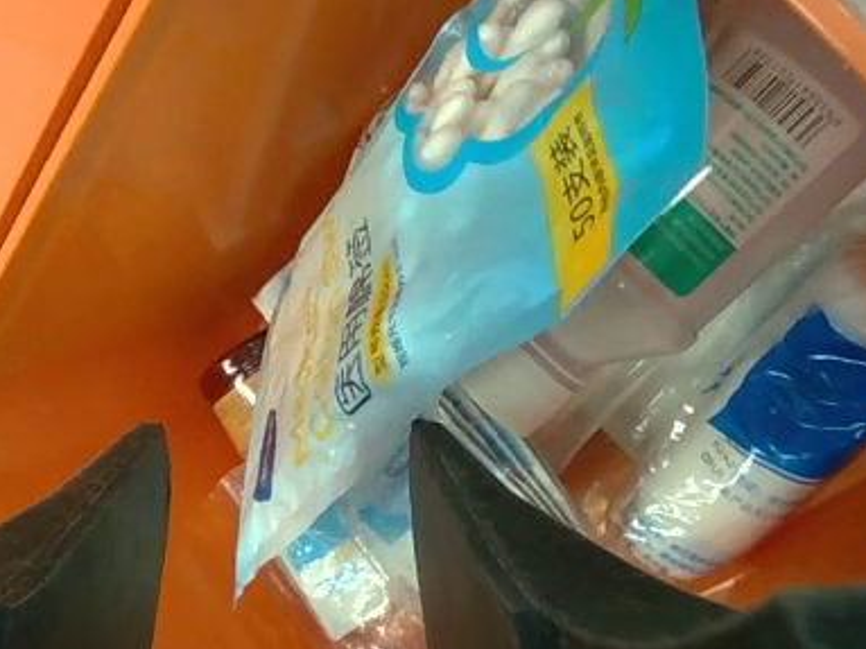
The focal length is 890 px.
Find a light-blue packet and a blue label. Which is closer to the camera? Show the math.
Light-blue packet: at (539, 136), depth ≈ 12.6 cm
Blue label: at (821, 392), depth ≈ 17.7 cm
Compare the depths: 12.6 < 17.7
Closer: light-blue packet
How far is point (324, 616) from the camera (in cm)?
25.0
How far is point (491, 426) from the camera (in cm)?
19.9
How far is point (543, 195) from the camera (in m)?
0.122
